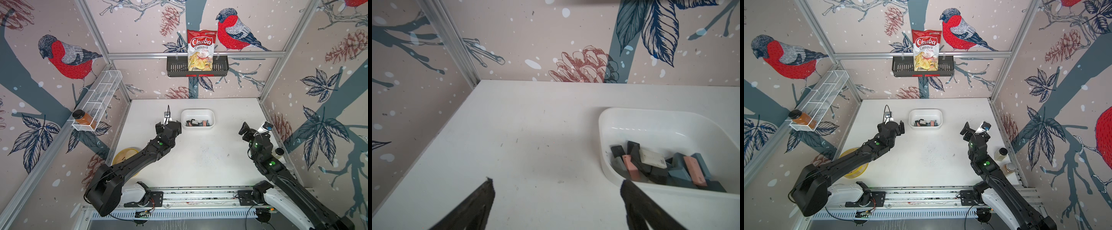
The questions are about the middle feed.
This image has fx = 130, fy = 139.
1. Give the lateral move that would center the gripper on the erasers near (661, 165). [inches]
7.9 in right
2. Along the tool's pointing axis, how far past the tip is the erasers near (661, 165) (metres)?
around 0.113 m
